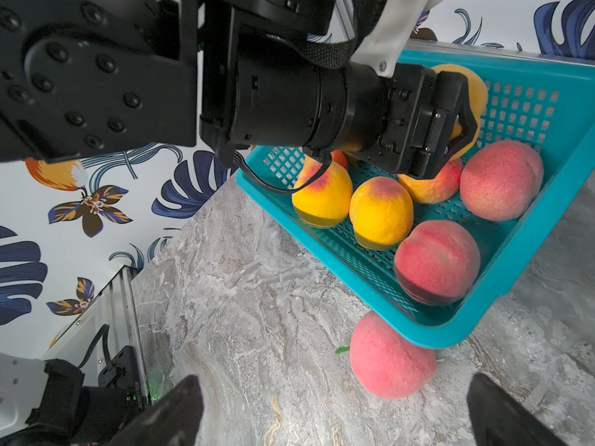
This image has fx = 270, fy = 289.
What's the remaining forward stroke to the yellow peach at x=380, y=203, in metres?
That'd be 0.219 metres.
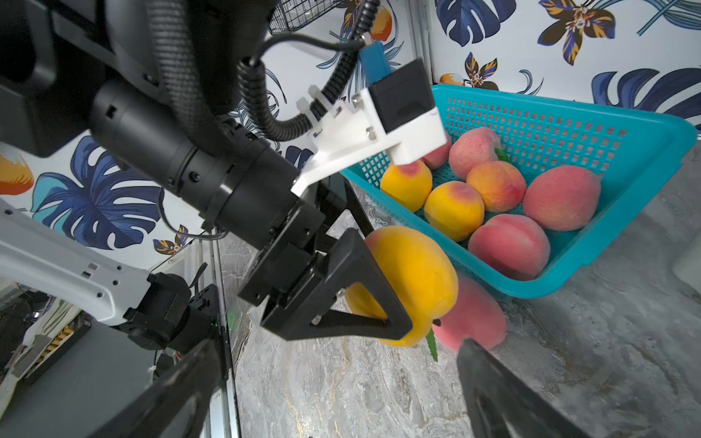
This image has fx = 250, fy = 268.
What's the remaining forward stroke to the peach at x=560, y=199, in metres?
That'd be 0.200 metres.
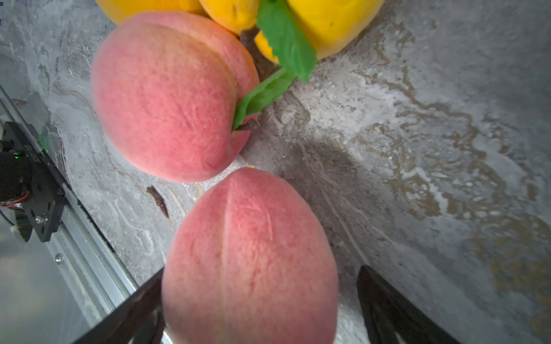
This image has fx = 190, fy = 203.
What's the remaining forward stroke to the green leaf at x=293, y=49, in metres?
That'd be 0.009 metres.
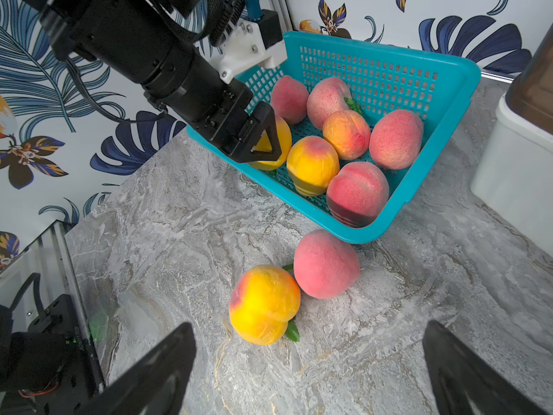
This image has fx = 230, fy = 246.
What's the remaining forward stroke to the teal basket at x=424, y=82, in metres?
That'd be 0.295 metres.
